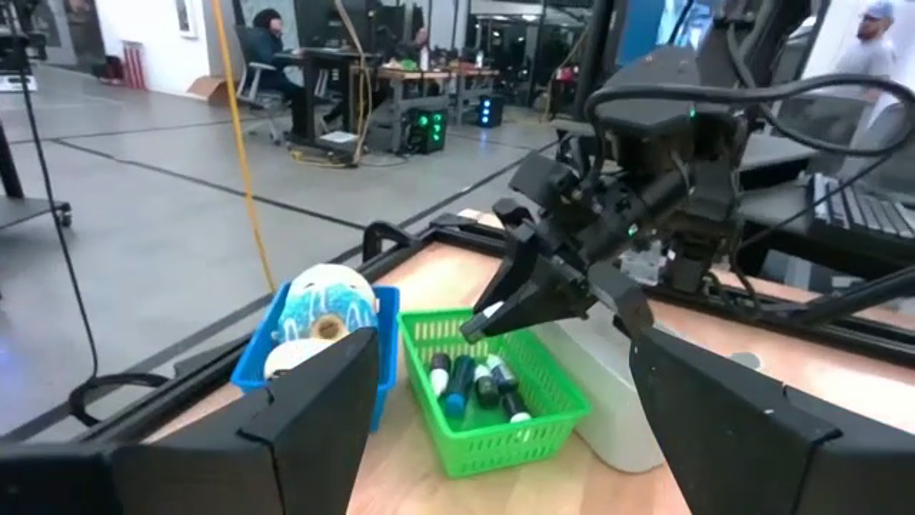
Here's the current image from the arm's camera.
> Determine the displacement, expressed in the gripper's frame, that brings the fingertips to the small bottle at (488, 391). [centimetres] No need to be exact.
right 1 cm, down 18 cm and forward 23 cm
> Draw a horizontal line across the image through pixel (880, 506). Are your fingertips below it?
no
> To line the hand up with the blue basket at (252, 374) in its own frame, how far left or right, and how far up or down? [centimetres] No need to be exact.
left 16 cm and down 14 cm
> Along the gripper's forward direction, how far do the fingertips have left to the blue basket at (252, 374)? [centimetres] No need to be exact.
19 cm
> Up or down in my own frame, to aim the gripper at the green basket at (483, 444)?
down
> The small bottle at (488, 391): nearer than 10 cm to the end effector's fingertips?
no
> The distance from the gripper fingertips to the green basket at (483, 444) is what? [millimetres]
226 mm
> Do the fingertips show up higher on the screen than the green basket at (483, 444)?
yes
